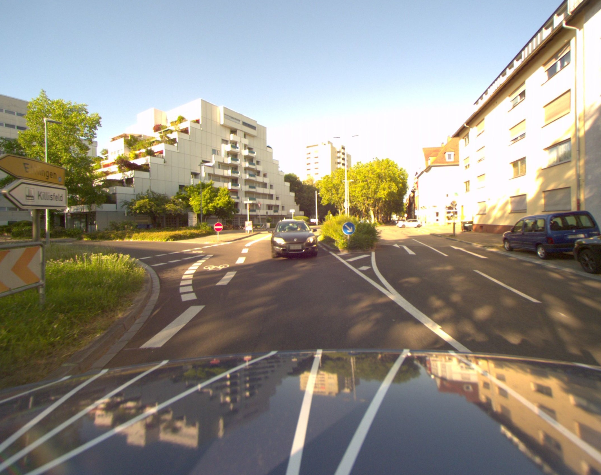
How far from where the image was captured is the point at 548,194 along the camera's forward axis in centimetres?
1503

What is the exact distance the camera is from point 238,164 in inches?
2245

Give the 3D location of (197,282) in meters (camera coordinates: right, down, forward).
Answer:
(-2.74, 1.19, 7.27)

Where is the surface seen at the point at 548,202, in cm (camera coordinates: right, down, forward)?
(1586, -221, 1506)

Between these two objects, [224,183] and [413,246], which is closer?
[413,246]

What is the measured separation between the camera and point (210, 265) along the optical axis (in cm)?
962

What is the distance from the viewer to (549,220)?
8773 mm

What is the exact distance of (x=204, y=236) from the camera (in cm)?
2486

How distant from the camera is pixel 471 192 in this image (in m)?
27.5

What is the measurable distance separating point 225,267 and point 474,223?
2831cm

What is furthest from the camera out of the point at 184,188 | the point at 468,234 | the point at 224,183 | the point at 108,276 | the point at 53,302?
the point at 224,183

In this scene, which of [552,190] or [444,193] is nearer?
[552,190]

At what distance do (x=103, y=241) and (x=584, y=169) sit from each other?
32780 millimetres

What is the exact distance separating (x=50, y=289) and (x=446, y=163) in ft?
173

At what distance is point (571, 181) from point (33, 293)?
21.3 metres

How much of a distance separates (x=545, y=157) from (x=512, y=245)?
9.13 metres

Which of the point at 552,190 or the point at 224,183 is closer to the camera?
the point at 552,190

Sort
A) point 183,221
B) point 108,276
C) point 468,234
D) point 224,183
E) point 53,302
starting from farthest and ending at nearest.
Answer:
point 224,183
point 183,221
point 468,234
point 108,276
point 53,302

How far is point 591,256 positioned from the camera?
6.72m

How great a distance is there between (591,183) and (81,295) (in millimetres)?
20189

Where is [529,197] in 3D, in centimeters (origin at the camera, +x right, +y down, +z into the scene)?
(1634, -286, 1693)

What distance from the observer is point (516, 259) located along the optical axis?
1038 centimetres

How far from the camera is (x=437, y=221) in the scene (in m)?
47.4
